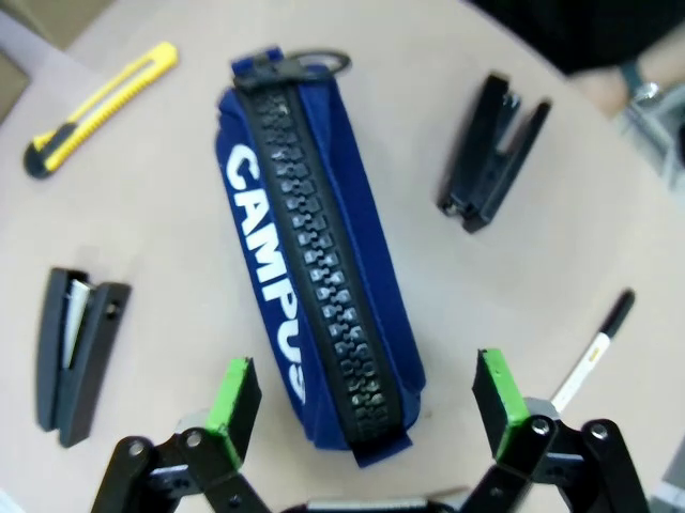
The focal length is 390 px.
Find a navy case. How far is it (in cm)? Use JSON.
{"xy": [375, 257], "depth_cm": 22.0}
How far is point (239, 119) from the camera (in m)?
0.184
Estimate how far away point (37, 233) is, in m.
0.225
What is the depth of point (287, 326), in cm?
21.8
